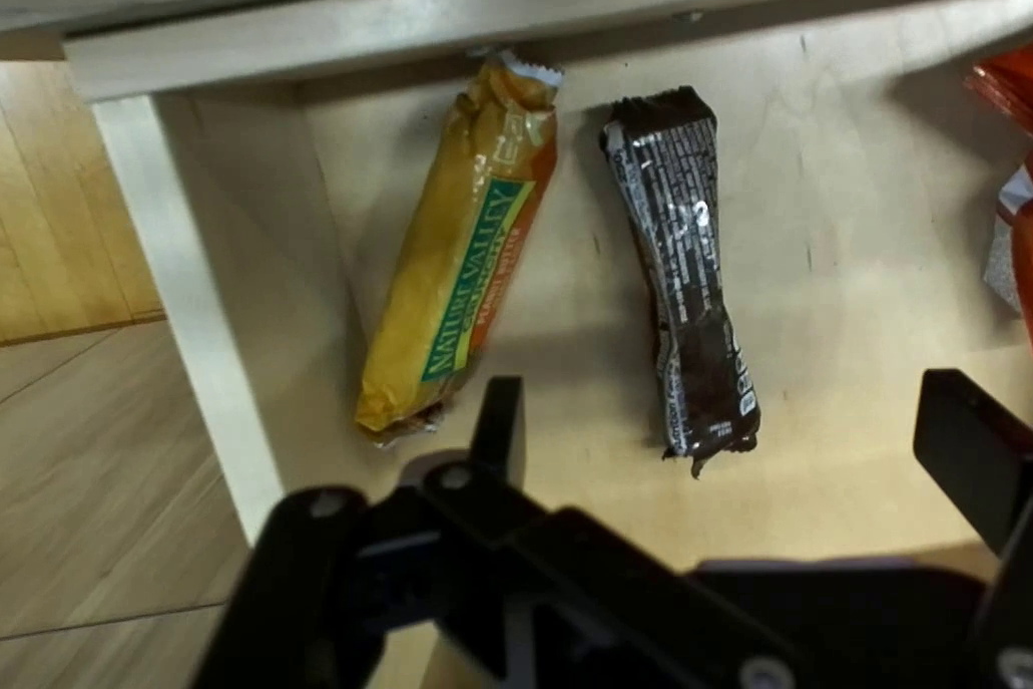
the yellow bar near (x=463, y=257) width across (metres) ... 0.037
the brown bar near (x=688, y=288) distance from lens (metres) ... 0.200
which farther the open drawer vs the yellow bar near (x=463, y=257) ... yellow bar
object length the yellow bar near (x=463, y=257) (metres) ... 0.125
